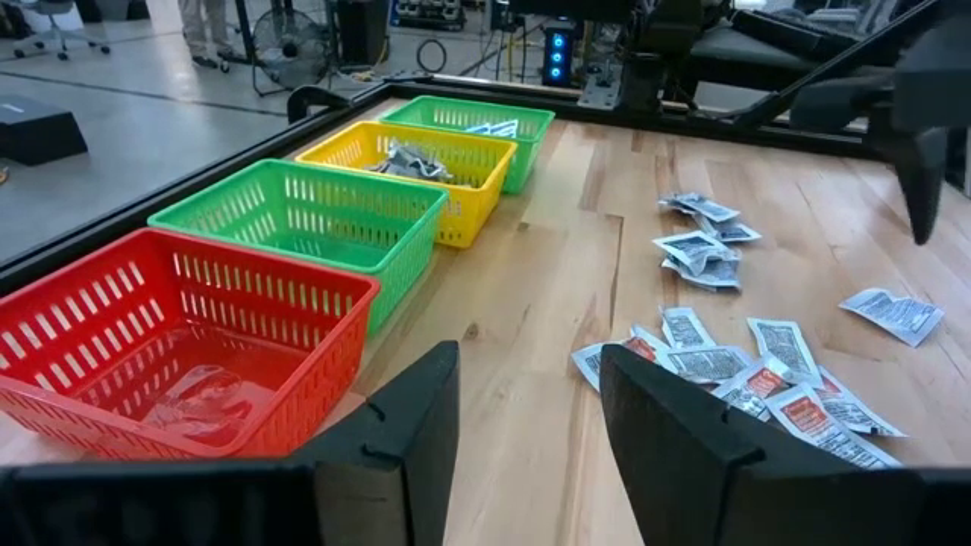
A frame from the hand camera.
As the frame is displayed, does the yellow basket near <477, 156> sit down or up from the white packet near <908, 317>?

Up.

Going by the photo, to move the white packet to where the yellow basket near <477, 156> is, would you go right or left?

Left.

